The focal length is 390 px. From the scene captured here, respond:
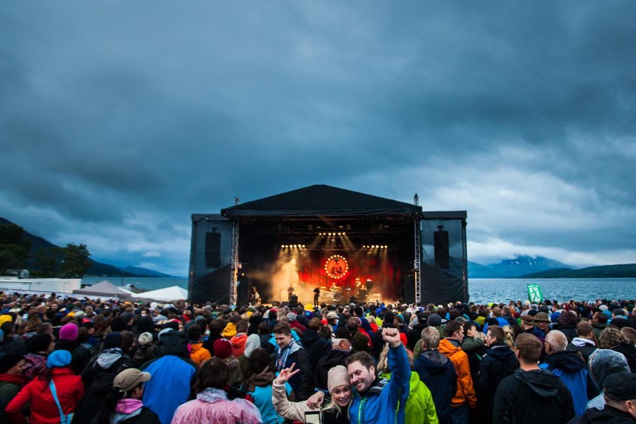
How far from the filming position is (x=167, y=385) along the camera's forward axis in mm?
3115

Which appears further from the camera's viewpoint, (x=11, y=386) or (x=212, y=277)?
(x=212, y=277)

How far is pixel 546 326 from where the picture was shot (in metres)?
5.16

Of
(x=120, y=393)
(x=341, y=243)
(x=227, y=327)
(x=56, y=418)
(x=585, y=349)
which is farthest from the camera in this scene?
(x=341, y=243)

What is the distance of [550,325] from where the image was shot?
5.95m

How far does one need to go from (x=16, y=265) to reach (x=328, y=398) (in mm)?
56600

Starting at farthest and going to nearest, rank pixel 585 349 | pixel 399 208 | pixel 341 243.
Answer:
pixel 341 243 → pixel 399 208 → pixel 585 349

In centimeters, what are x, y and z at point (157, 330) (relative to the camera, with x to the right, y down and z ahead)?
(-219, 162, 526)

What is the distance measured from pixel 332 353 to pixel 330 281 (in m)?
22.0

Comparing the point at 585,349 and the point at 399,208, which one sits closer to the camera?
the point at 585,349

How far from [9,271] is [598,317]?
5277 cm

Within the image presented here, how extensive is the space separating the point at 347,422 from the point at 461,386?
199 centimetres

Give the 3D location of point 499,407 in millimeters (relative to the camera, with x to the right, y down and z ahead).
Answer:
(1287, 1384, 2729)

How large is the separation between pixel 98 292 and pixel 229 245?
11728 mm

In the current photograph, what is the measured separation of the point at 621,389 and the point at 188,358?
122 inches

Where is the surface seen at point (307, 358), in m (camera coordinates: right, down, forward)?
(-0.10, 1.33, 3.49)

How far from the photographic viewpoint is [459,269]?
17.9 metres

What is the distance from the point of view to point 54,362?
3081 mm

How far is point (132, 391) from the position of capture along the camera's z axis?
240 centimetres

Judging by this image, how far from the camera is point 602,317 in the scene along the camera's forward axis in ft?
17.8

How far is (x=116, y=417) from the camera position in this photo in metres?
2.29

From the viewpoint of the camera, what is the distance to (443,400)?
11.2 ft

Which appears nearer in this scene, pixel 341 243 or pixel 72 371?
pixel 72 371
